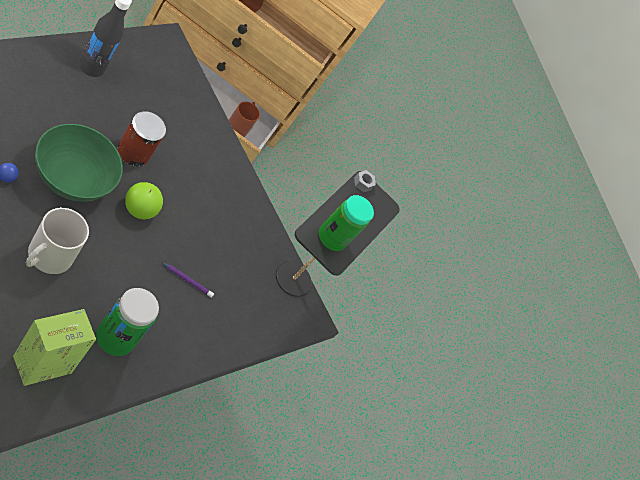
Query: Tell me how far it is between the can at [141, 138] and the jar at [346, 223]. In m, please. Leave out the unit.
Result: 0.50
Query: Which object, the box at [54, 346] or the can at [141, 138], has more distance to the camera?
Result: can
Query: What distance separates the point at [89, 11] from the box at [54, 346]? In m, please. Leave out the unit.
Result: 1.72
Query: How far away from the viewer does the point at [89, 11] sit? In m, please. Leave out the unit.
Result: 3.26
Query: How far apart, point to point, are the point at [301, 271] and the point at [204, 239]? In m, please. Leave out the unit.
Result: 0.22
